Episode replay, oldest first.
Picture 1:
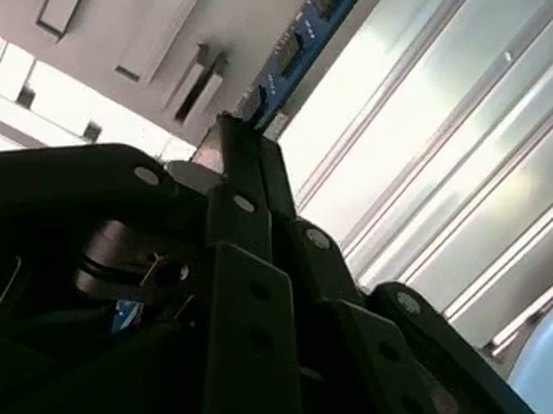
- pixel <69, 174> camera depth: 10.2 cm
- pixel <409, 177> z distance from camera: 36.2 cm
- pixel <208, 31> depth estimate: 31.0 cm
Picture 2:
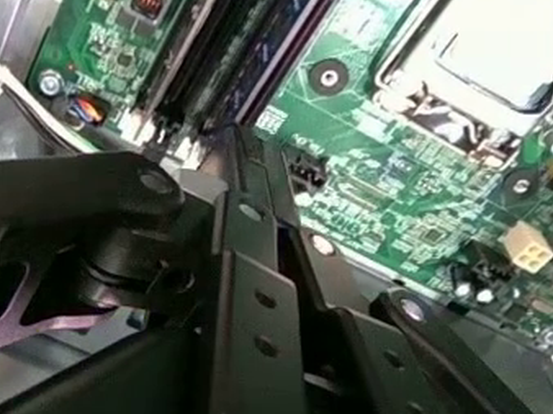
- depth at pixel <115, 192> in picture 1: 10.4 cm
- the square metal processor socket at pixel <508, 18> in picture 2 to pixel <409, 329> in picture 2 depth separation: 6.6 cm
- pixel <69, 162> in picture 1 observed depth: 10.5 cm
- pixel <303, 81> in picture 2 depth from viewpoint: 20.0 cm
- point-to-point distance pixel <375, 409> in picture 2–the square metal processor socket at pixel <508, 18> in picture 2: 13.8 cm
